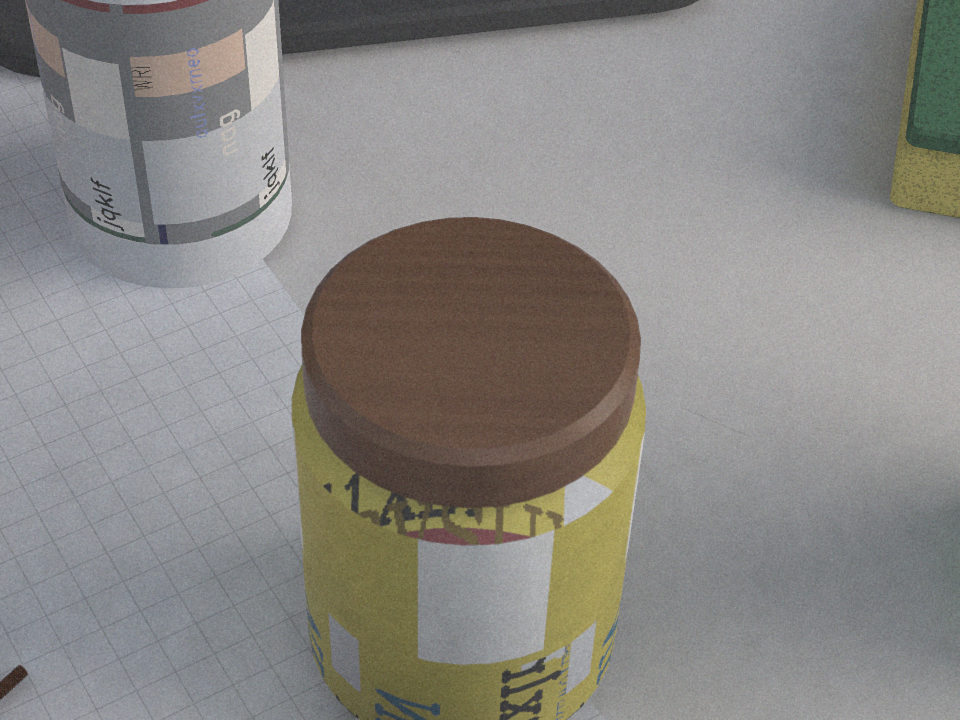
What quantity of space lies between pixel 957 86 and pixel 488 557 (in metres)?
0.226

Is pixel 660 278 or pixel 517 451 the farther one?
pixel 660 278

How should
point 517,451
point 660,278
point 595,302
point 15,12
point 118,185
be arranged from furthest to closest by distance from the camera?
point 15,12
point 660,278
point 118,185
point 595,302
point 517,451

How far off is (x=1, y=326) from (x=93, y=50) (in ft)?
0.260

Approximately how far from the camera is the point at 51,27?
398 millimetres

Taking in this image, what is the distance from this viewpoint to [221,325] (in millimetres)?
440

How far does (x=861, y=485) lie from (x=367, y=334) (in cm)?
15.2

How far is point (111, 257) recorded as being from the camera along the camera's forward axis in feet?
1.460

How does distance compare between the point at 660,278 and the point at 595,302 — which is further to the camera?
the point at 660,278

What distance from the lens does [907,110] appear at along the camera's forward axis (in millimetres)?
476

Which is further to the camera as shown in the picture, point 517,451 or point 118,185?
point 118,185

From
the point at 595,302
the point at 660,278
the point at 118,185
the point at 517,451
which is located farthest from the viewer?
the point at 660,278

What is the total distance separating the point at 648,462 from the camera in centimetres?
41.8

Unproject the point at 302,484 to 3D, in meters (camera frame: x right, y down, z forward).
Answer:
(-0.032, 0.022, 0.326)

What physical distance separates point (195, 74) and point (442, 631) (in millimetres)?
146

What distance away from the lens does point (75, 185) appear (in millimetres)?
435

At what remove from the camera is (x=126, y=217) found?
432 mm

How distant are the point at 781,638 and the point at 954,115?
0.153m

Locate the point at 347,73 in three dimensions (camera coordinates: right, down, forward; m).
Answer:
(-0.037, -0.080, 0.510)

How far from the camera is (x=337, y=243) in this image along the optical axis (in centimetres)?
46.4

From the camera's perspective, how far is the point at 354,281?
31.9 cm

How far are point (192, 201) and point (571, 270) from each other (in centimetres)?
13.7

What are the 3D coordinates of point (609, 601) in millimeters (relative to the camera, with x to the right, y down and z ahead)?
(25, 46, 345)
